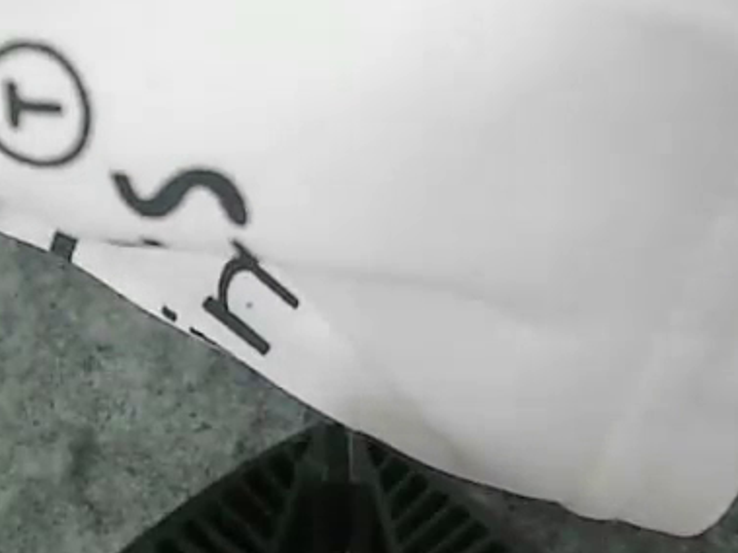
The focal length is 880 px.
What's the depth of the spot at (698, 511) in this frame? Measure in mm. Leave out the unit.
131

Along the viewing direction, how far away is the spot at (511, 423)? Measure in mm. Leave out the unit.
120

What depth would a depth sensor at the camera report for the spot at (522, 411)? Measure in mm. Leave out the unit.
118

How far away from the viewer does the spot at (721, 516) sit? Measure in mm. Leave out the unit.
131

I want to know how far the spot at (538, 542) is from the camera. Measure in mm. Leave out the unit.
133

